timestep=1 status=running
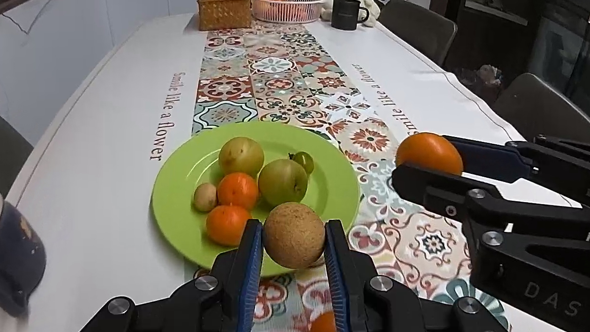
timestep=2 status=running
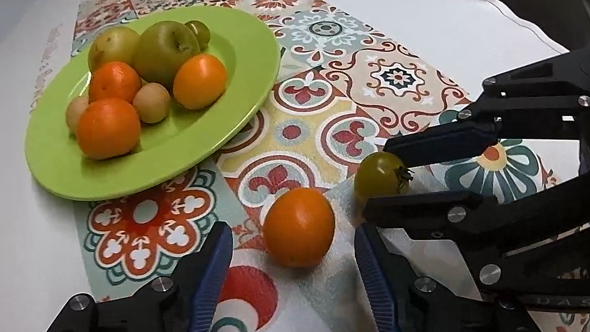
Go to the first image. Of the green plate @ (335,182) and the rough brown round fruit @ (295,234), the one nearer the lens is the rough brown round fruit.
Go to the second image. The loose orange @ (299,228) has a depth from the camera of 116 mm.
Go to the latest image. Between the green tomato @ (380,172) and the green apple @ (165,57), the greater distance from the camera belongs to the green apple.
